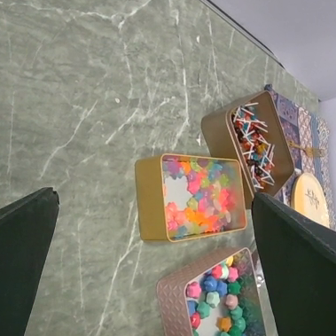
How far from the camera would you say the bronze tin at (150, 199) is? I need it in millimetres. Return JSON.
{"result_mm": 456}

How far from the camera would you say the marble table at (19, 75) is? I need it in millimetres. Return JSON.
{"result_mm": 375}

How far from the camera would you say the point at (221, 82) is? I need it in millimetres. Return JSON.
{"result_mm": 673}

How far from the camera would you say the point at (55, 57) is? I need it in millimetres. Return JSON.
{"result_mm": 412}

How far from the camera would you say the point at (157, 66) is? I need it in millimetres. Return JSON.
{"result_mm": 543}

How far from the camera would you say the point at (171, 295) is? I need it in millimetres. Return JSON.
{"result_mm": 456}

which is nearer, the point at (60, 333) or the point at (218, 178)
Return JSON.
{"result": "point at (60, 333)"}

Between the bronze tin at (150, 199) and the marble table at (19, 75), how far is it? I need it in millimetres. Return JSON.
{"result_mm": 215}

